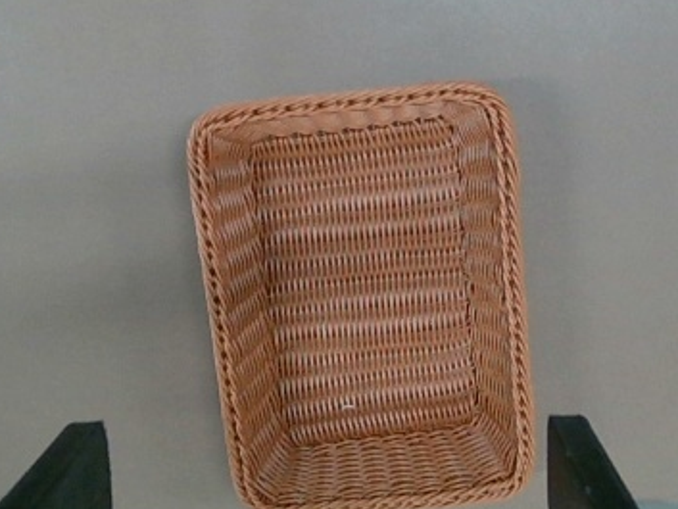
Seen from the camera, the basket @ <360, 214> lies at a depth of 24 inches.
